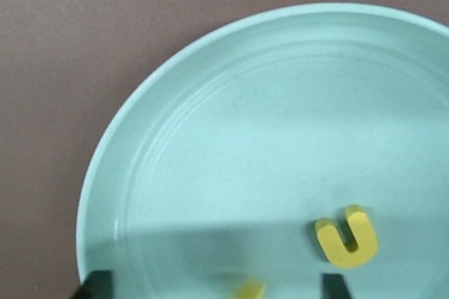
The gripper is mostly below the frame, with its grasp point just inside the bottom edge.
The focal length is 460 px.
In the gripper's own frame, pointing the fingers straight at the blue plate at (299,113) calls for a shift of 0.031m right and 0.061m up.
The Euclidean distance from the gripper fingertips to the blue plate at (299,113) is 0.077m.
